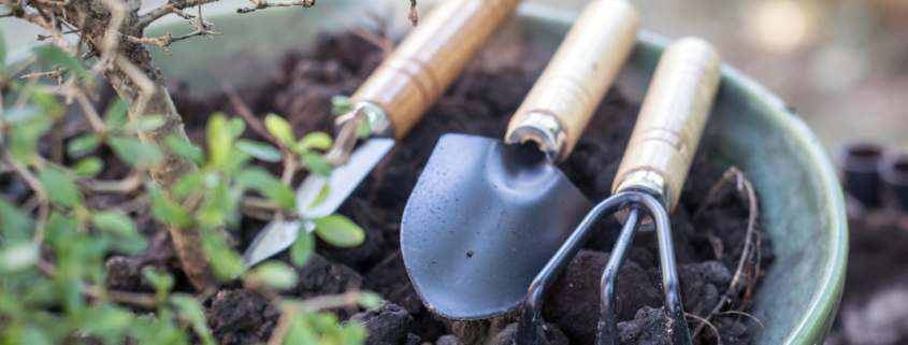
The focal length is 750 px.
Operator: Does the large trowel blade located at (485, 225) measure wider than 1.4 inches across?
[A] No
[B] Yes
Robot: [B]
Operator: would the tool shaft located at (673, 115) be more than 1.9 inches across
[A] Yes
[B] No
Robot: [B]
Operator: For this photo, is the silver metal ferrule located at (646, 187) or the black plastic pot located at (863, 171) closer to the camera?
[A] the silver metal ferrule
[B] the black plastic pot
Robot: [A]
